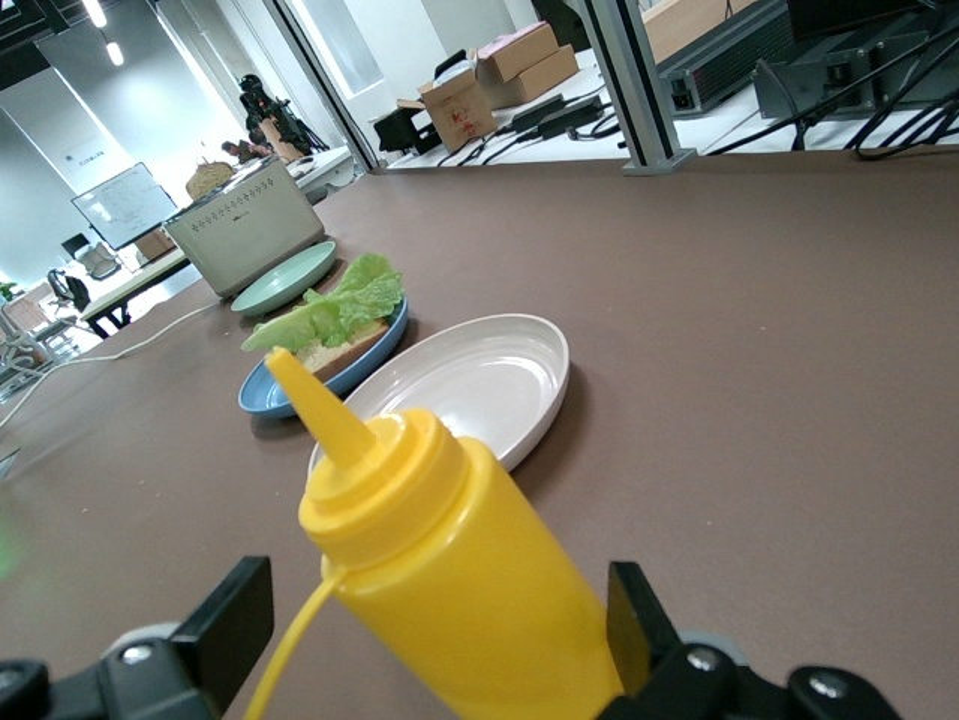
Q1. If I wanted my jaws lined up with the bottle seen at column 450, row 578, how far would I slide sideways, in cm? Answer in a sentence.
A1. In the left-right direction, the bottle seen at column 450, row 578 is displaced from the claw by 0.4 cm to the right.

